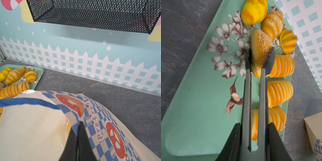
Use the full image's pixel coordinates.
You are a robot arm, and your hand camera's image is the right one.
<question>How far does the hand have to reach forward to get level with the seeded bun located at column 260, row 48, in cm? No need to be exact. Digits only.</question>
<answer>12</answer>
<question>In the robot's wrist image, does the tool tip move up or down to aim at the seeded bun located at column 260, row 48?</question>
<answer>up</answer>
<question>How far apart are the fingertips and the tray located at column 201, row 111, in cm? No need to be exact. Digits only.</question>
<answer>11</answer>
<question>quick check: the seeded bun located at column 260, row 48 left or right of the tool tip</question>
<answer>right</answer>
